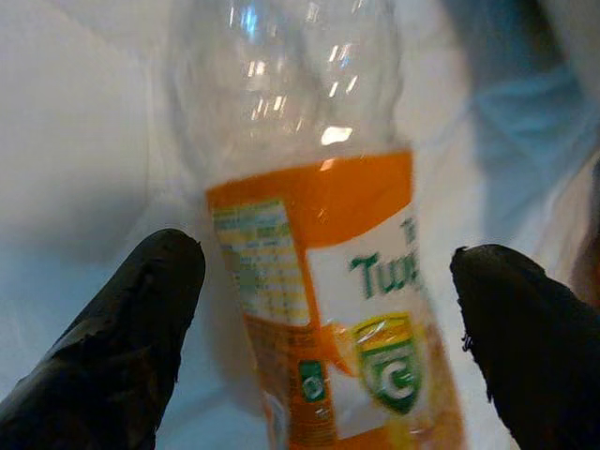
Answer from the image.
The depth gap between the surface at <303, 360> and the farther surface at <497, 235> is 0.090 m.
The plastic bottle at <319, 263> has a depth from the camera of 0.089 m.
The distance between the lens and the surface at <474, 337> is 0.093 m.
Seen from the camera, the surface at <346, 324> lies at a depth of 0.091 m.
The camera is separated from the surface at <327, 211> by 0.087 m.
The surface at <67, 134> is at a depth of 0.102 m.
